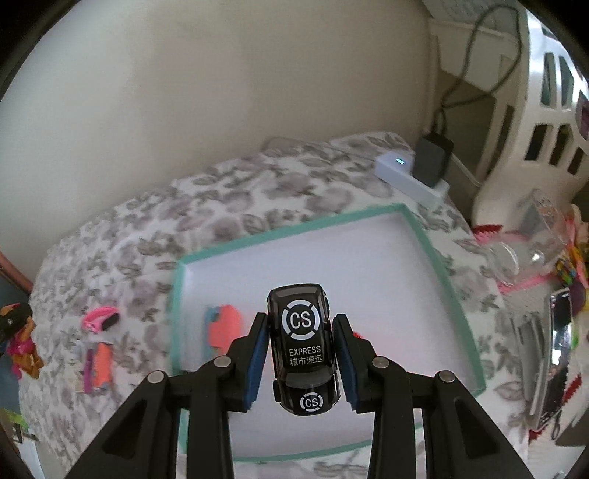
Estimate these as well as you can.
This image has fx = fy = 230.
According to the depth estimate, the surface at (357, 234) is 27 centimetres from the camera.
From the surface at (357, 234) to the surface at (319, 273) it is 7 centimetres.
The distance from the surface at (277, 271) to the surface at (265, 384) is 12 centimetres.
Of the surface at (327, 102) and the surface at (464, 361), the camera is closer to the surface at (464, 361).
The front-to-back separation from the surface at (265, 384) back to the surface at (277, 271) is 6 centimetres.
